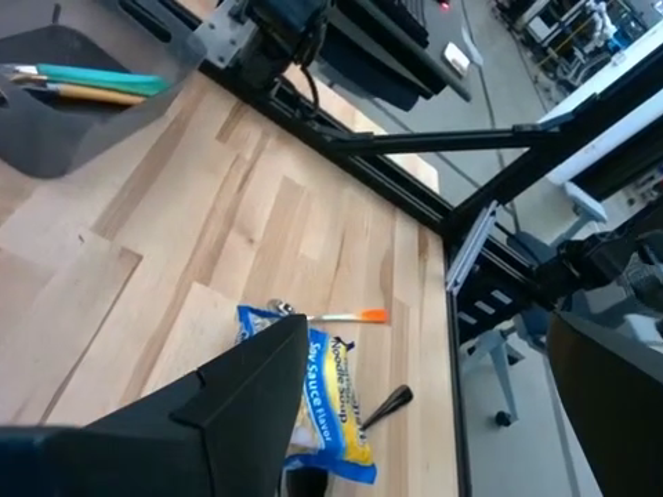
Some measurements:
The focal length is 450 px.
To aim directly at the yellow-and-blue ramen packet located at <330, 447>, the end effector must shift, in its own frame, down.
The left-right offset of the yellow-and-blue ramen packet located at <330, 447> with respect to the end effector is 0.053 m to the left.
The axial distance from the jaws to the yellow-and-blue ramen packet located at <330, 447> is 0.166 m.
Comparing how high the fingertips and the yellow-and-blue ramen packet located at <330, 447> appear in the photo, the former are higher.
